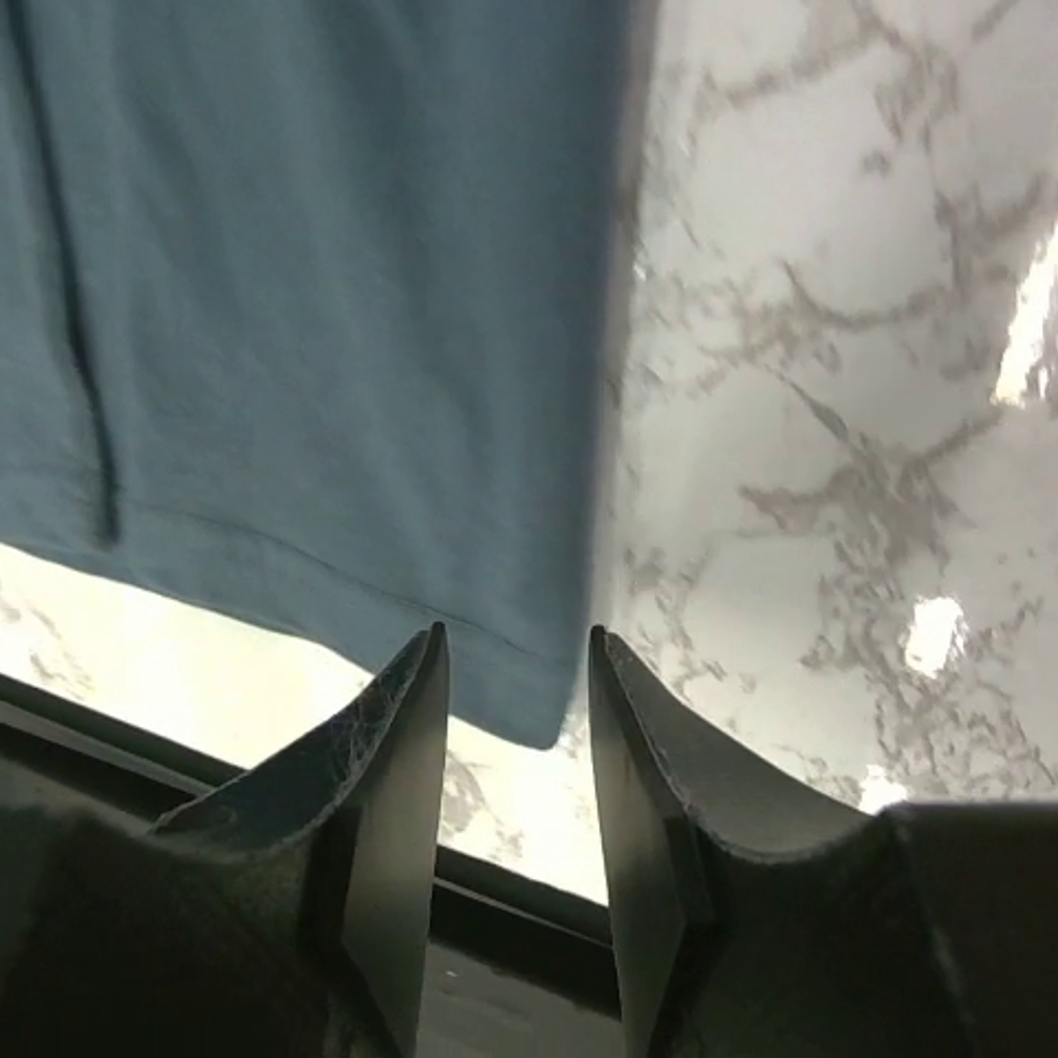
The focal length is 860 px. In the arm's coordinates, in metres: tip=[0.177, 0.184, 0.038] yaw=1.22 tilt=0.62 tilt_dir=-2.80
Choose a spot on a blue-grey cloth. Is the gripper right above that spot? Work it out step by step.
Blue-grey cloth: at (214, 296)
Spot straight below the gripper: (567, 593)
Error right in the image ≈ -0.081 m
Error up in the image ≈ 0.052 m
Image right, in the arm's axes = (cos(yaw), sin(yaw)) = (cos(1.22), sin(1.22)) = (0.344, 0.939)
Image up, in the arm's axes = (-sin(yaw), cos(yaw)) = (-0.939, 0.344)
Move = error right × image right + error up × image up = -0.081 × (0.344, 0.939) + 0.052 × (-0.939, 0.344) = (-0.077, -0.058) m
Goal = tip + move = (0.177, 0.184) + (-0.077, -0.058) = (0.100, 0.126) m
Length of the move = √((-0.077)² + (-0.058)²) = 0.096 m
Lined up (within 0.02 m)? 0.096 ≥ 0.02, so no
